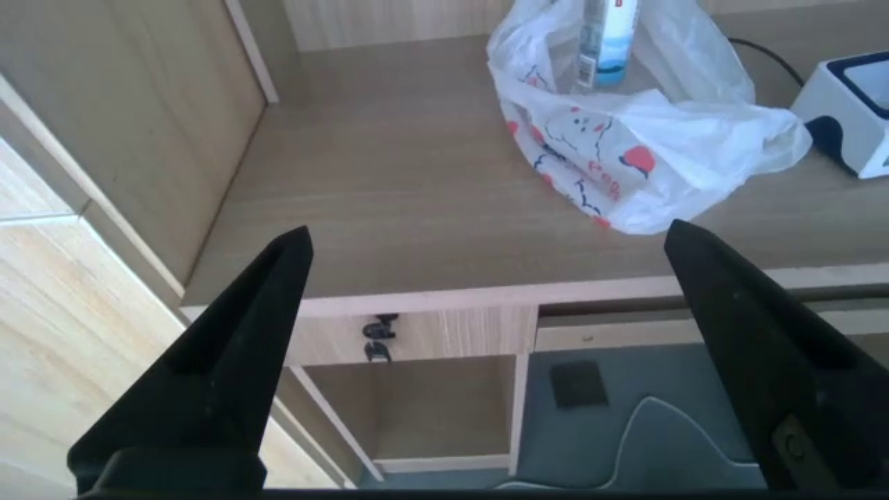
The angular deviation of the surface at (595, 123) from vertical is 13°.
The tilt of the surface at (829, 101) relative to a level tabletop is 87°.
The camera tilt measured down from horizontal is 50°.
